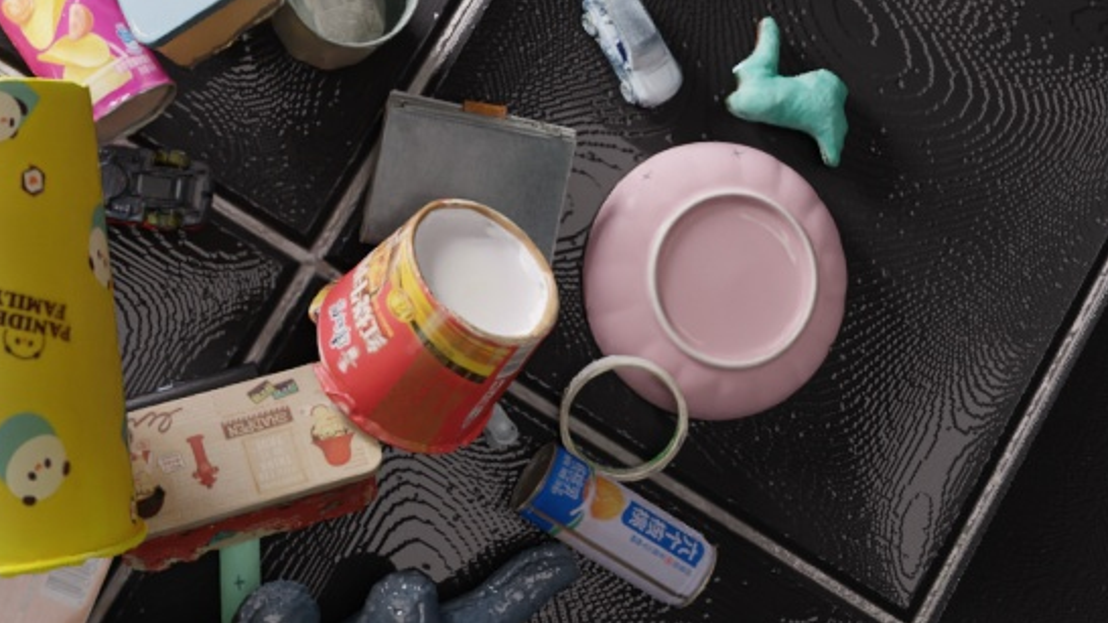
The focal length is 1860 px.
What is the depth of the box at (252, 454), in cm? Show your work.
Endpoints: (137, 514), (381, 446)
Real size ~ 15.9 cm
Size in pixels = sqrt((381 - 137)**2 + (514 - 446)**2) = 253 px
Distance from the camera = focal length * real size / size in pixels = 1860 * 15.9 / 253 = 116.9 cm
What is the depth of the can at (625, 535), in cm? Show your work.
Endpoints: (525, 469), (708, 584)
Real size ~ 14.4 cm
Size in pixels = sqrt((708 - 525)**2 + (584 - 469)**2) = 216 px
Distance from the camera = focal length * real size / size in pixels = 1860 * 14.4 / 216 = 124.0 cm
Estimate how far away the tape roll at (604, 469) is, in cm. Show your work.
Endpoints: (557, 417), (691, 417)
Real size ~ 9.0 cm
Size in pixels = 691 - 557 = 134 px
Distance from the camera = focal length * real size / size in pixels = 1860 * 9.0 / 134 = 124.9 cm
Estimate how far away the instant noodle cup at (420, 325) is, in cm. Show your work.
Endpoints: (526, 233), (345, 417)
Real size ~ 16.1 cm
Size in pixels = sqrt((526 - 345)**2 + (417 - 233)**2) = 258 px
Distance from the camera = focal length * real size / size in pixels = 1860 * 16.1 / 258 = 116.1 cm
